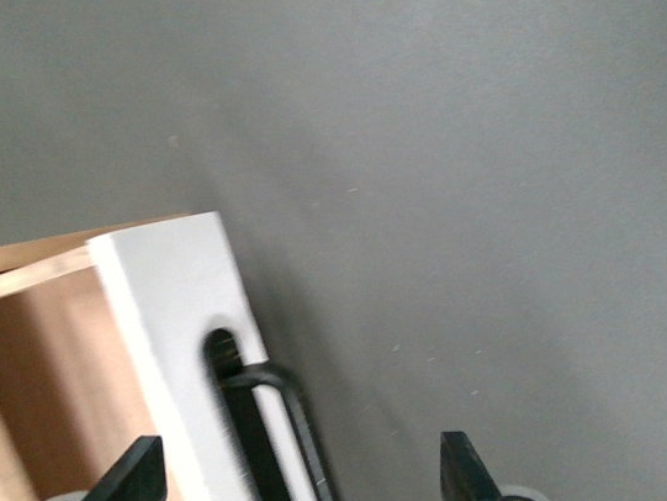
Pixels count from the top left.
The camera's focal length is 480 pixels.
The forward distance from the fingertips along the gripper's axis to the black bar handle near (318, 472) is 5 cm.
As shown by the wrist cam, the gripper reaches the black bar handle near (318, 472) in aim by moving down.
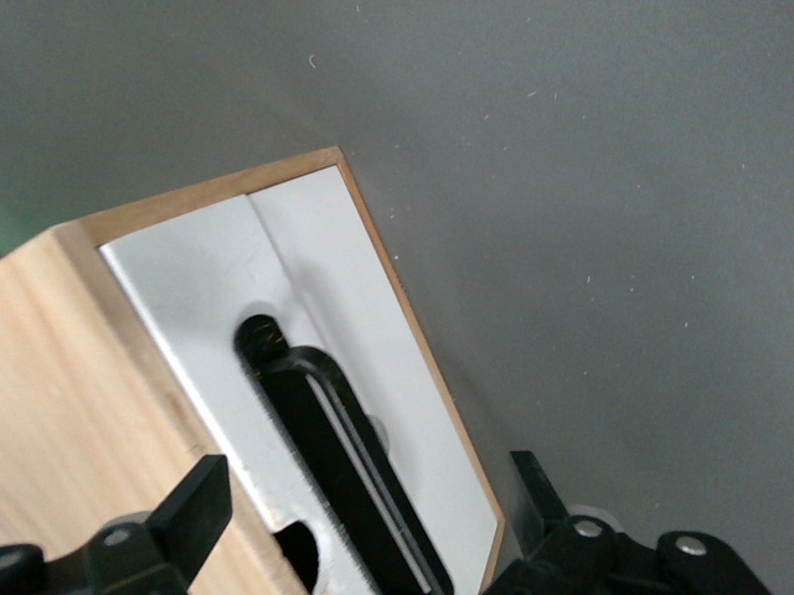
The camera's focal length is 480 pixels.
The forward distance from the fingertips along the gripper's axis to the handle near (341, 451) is 6 cm.
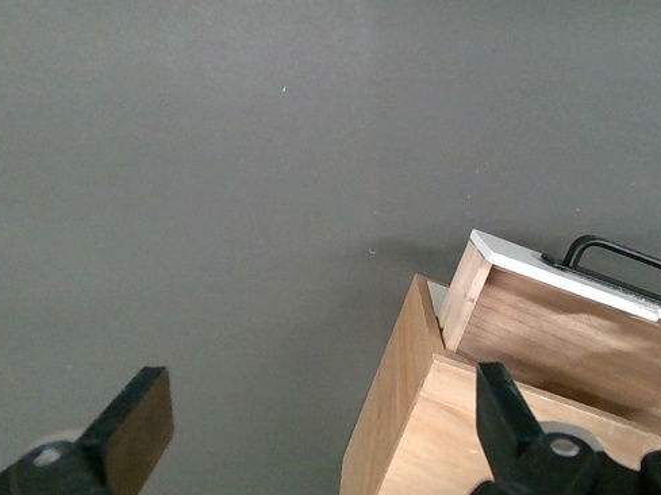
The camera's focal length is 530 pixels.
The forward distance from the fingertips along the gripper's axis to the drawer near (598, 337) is 30 cm.
